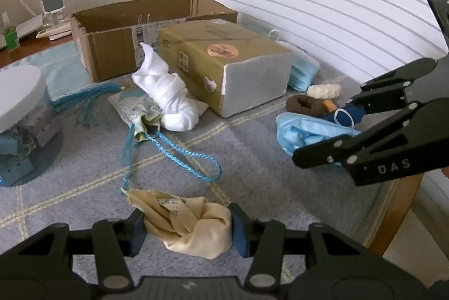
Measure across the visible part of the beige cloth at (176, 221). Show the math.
Real size ≈ 3.1 cm
Edge pixels: (173, 251), (180, 197)
Size in the image = √((180 − 173)² + (251 − 197)²) = 54 px
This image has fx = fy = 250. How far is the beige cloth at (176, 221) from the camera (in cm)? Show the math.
Depth = focal length × real size ÷ size in the image = 250 × 3.1 ÷ 54 = 14.4 cm
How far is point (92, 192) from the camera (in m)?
0.181
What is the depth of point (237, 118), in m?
0.242
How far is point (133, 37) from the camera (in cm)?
27.7
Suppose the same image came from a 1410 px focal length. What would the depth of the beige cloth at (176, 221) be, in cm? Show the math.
Depth = focal length × real size ÷ size in the image = 1410 × 3.1 ÷ 54 = 80.9 cm
